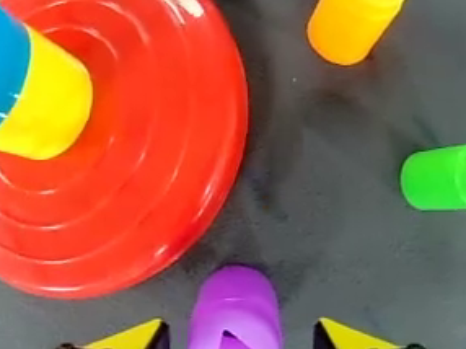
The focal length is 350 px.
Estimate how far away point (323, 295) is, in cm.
15.1
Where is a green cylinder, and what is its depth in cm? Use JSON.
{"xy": [465, 175], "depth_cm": 10.3}
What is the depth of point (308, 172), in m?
0.15
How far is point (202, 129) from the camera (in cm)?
12.8
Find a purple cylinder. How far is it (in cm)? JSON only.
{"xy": [233, 326], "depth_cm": 10.2}
